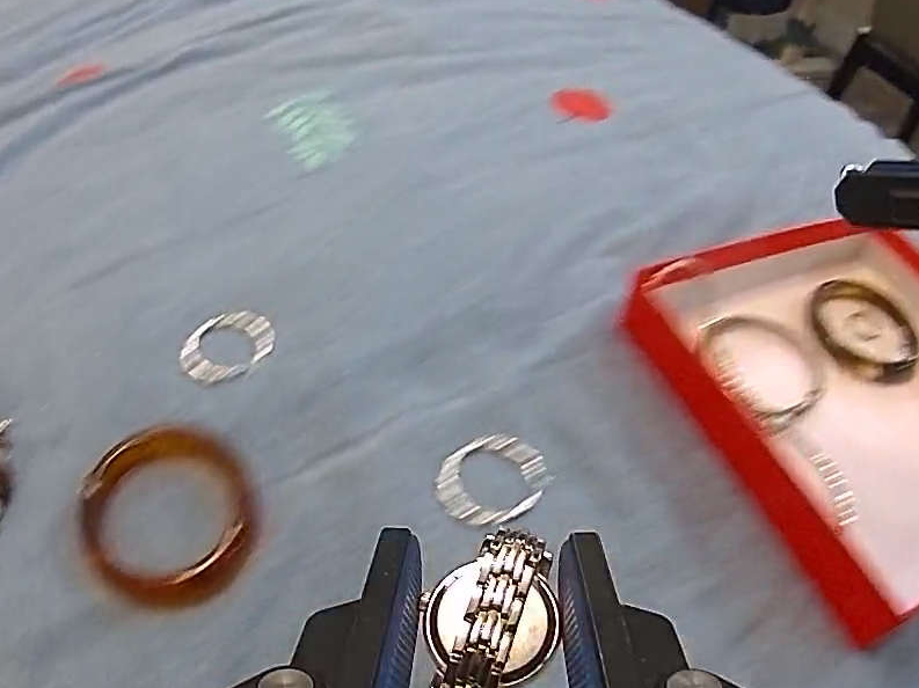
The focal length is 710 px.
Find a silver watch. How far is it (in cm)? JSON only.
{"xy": [488, 621], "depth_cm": 10.9}
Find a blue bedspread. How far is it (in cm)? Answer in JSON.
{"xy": [89, 134], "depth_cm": 43.7}
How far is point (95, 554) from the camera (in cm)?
24.3
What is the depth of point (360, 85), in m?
0.514
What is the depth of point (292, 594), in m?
0.253
